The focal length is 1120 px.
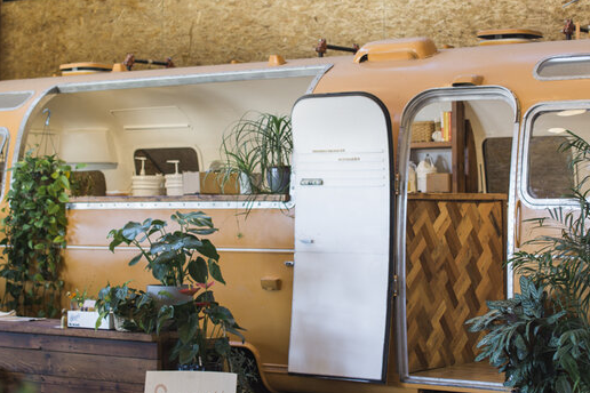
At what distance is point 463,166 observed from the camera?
319 inches

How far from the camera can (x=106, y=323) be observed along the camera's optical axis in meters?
6.95

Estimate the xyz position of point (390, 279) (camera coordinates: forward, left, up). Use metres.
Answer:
(7.09, -0.60, -0.52)

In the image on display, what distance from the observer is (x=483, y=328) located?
255 inches

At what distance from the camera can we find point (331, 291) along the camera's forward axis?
729 cm

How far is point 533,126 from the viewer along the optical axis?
6.88 meters

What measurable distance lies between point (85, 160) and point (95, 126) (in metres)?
0.31

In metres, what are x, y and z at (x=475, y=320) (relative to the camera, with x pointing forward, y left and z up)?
(6.48, -1.04, -0.72)

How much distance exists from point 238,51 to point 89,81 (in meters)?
2.37

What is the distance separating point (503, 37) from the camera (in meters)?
7.90

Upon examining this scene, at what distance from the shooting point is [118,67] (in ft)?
30.5

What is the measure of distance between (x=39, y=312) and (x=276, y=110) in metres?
2.43

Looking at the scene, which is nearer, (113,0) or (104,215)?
(104,215)

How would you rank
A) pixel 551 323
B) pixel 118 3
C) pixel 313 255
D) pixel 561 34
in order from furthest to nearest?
1. pixel 118 3
2. pixel 561 34
3. pixel 313 255
4. pixel 551 323

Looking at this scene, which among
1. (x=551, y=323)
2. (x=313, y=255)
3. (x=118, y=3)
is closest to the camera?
(x=551, y=323)

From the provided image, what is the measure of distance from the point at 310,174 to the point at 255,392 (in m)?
1.65

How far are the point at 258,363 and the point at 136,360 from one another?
121cm

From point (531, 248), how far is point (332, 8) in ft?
15.2

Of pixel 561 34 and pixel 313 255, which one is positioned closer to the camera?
pixel 313 255

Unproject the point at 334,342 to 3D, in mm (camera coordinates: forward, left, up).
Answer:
(7255, -255, -941)

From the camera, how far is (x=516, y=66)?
7.07m

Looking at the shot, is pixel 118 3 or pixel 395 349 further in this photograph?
pixel 118 3

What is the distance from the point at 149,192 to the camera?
854 cm
